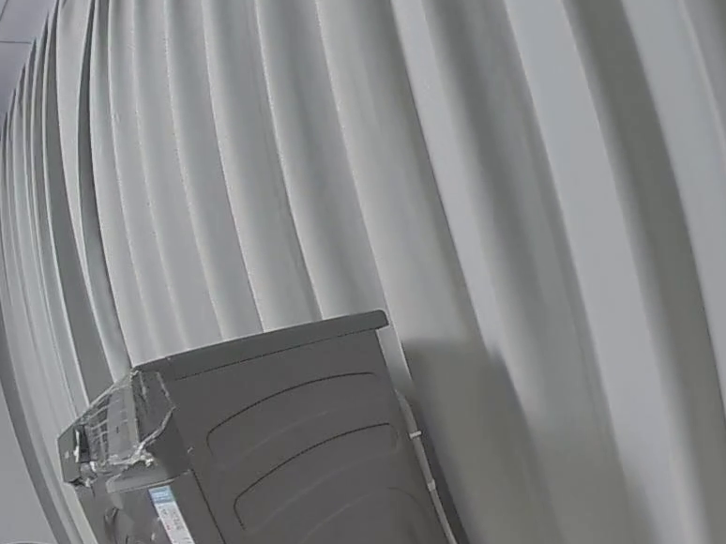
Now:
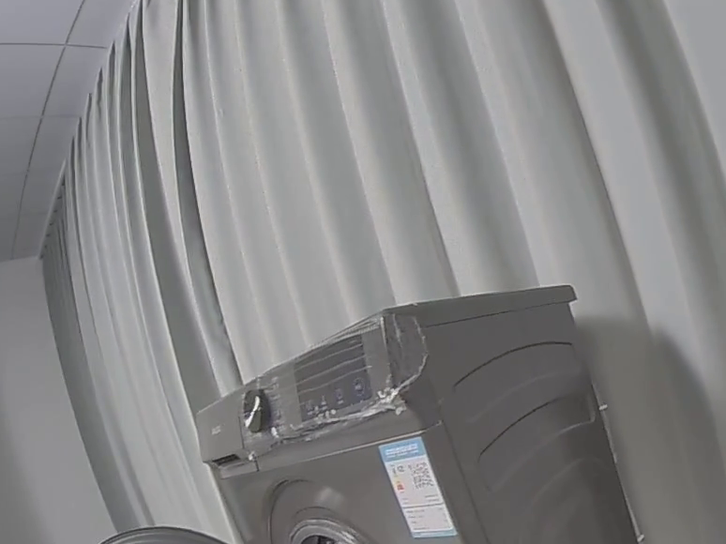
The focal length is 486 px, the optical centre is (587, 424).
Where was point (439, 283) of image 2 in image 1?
[296, 298]
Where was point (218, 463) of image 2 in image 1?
[74, 484]
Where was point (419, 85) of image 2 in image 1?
[273, 100]
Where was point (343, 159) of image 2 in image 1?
[217, 171]
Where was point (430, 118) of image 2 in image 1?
[280, 134]
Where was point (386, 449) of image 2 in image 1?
[154, 493]
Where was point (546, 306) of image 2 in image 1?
[342, 337]
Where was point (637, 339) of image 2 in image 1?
[471, 361]
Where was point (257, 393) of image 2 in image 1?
[79, 428]
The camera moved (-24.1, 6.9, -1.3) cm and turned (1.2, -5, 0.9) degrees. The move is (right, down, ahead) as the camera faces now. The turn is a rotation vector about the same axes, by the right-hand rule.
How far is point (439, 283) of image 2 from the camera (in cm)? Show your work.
Same point in image 1: (296, 298)
Lens distortion: too large to triangulate
Depth ≈ 107.9 cm
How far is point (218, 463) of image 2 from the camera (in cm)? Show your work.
Same point in image 1: (74, 484)
Lens distortion: too large to triangulate
Depth ≈ 71.8 cm
